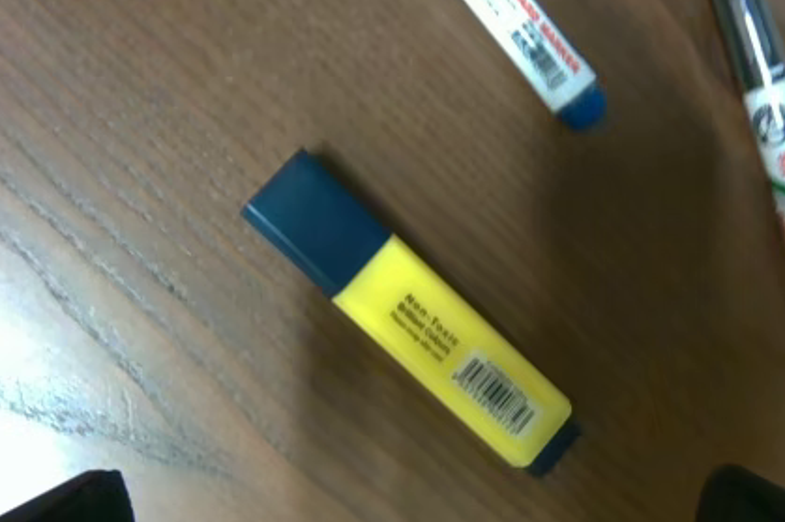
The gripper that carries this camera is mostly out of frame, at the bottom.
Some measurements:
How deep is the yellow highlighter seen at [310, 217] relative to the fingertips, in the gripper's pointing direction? 7.8 centimeters
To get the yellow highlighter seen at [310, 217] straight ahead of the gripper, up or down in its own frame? up
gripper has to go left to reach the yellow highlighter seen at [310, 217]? yes
